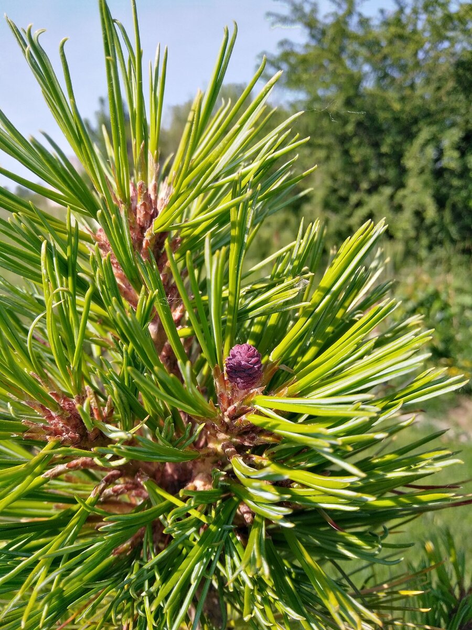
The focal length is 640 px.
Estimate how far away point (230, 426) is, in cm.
24.1
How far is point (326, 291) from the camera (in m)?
0.247
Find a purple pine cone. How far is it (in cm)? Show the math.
Pixel: (243, 366)
Endpoints: (243, 343), (245, 388)
Span in the image = √((245 - 243)² + (388 - 343)²) = 45 px
Physical span ≈ 1.6 cm
Distance = focal length · physical span / span in the image = 640 · 1.6 / 45 = 22.8 cm
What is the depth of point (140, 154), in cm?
26.5
